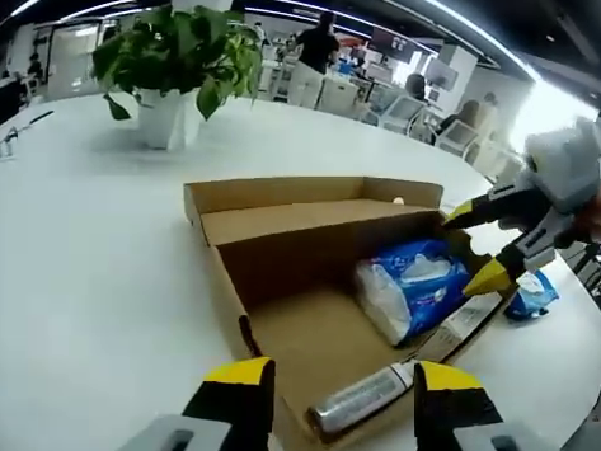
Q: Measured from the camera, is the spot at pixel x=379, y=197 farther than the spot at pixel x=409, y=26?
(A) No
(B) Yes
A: (A)
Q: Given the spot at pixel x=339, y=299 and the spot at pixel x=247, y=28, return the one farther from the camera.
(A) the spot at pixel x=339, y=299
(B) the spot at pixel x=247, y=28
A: (B)
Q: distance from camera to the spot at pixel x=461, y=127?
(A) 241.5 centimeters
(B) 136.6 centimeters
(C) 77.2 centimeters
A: (A)
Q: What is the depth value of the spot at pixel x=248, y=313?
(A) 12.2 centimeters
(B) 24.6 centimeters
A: (B)
